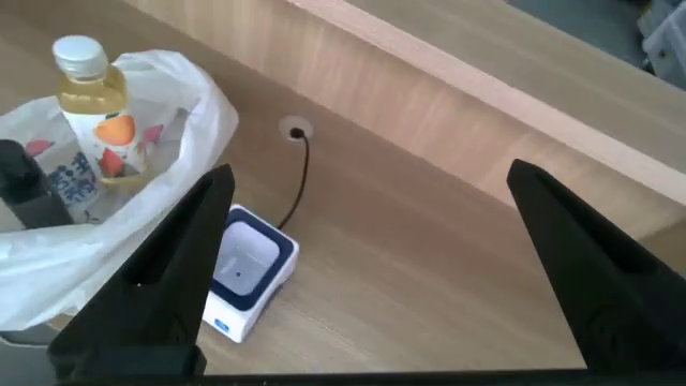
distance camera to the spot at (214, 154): 46.8 cm
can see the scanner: Yes
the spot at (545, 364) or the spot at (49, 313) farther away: The spot at (545, 364)
